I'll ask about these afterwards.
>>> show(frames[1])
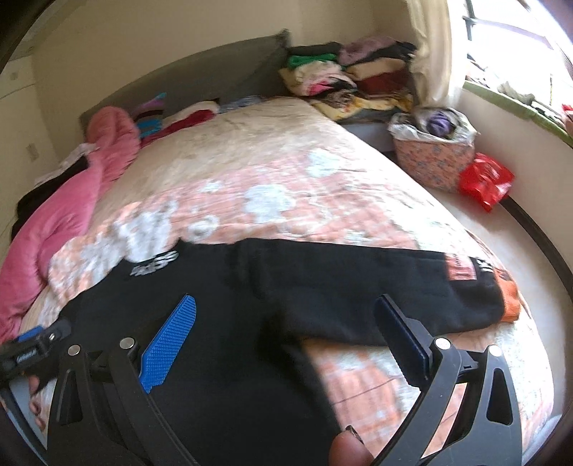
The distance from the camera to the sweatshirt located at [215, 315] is 23.8 cm.
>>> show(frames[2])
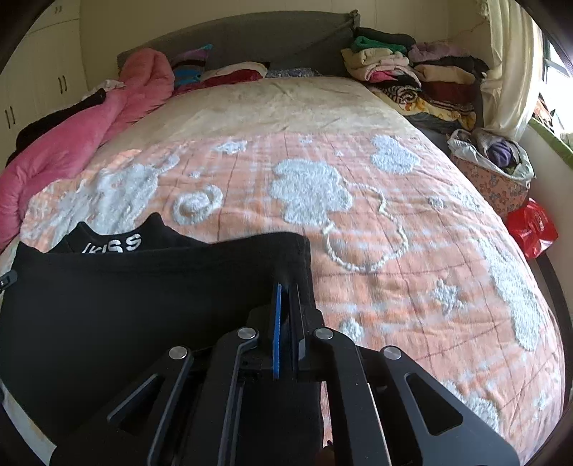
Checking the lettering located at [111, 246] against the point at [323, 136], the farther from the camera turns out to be the point at [323, 136].
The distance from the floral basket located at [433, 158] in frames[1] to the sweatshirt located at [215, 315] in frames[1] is 127.5 cm.
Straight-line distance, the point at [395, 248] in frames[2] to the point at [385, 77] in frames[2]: 123.5 cm.
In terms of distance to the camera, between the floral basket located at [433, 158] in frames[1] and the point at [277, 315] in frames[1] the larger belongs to the floral basket located at [433, 158] in frames[1].
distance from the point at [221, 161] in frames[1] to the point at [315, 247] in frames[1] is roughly 48.8 cm
